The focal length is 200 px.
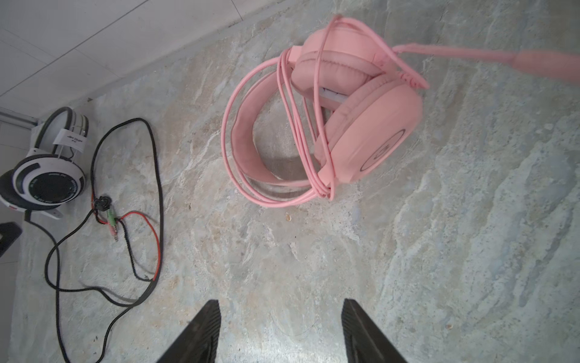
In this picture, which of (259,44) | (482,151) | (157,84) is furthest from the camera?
(157,84)

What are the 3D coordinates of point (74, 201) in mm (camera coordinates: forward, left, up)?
(476, 478, -10)

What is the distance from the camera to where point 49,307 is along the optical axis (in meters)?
0.471

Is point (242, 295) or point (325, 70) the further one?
point (242, 295)

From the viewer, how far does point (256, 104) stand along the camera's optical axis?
27.7 centimetres

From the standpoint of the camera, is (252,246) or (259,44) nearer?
(252,246)

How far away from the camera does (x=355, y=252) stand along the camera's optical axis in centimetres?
24.6

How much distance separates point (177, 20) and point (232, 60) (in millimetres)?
134

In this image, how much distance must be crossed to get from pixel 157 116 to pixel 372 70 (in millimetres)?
391

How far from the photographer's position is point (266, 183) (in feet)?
0.975

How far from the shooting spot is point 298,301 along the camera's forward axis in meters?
0.264

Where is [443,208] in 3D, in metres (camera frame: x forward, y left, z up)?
(0.219, -0.176, -0.013)

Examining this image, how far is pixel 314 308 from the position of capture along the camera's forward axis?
0.256 meters

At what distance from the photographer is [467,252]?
0.681ft

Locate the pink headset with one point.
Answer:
(329, 103)

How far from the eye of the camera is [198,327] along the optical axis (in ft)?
0.248

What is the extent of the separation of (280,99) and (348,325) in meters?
0.287

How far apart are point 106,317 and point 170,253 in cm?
20.2

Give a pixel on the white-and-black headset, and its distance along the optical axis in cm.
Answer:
(47, 175), 39.3 cm
